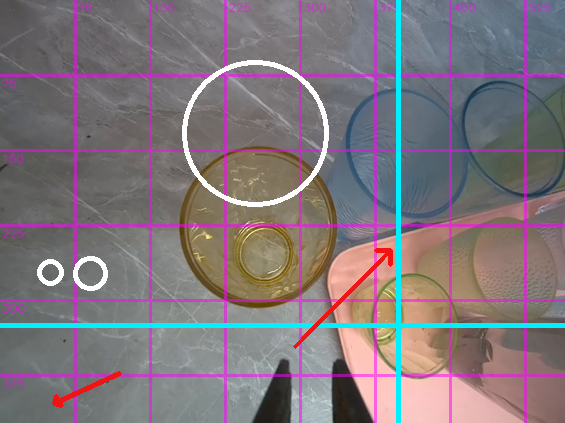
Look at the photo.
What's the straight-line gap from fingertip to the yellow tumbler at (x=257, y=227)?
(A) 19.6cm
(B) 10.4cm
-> A
